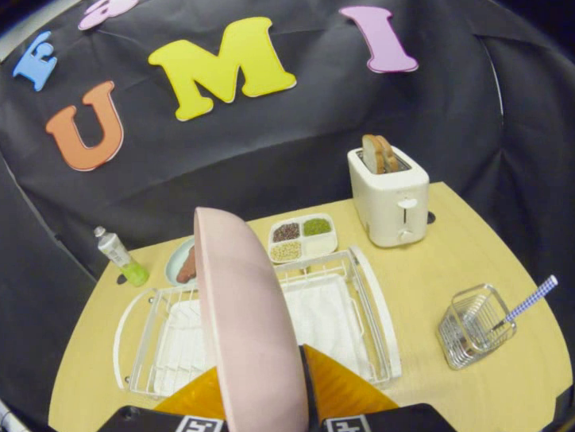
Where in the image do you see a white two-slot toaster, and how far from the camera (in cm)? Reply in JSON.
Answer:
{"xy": [390, 196], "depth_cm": 43.0}

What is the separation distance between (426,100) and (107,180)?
1.05m

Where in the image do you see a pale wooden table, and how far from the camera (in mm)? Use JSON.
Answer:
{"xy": [461, 275], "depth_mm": 391}

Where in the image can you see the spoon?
[527,301]

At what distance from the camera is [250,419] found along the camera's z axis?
0.05m

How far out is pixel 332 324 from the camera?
1.250ft

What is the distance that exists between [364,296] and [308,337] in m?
0.12

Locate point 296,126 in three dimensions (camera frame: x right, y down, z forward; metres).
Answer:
(0.027, -0.289, 0.675)

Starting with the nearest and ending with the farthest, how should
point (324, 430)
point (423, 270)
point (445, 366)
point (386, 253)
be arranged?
point (324, 430) → point (445, 366) → point (423, 270) → point (386, 253)

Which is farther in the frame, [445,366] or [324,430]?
[445,366]

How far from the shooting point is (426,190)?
1.403ft

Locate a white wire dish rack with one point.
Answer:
(378,323)

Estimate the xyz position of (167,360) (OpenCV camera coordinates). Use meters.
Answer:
(-0.232, 0.311, 0.376)

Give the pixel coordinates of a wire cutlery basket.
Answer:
(473, 326)

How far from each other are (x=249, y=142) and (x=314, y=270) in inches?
17.22

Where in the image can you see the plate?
(247,339)

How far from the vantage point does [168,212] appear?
2.572 feet

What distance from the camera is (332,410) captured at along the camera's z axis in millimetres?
67

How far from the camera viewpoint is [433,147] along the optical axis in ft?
2.36

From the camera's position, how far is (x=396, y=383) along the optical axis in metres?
0.26

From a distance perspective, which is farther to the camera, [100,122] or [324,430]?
[100,122]

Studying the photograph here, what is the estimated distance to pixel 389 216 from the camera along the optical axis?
1.490ft

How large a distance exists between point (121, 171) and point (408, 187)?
0.79 meters
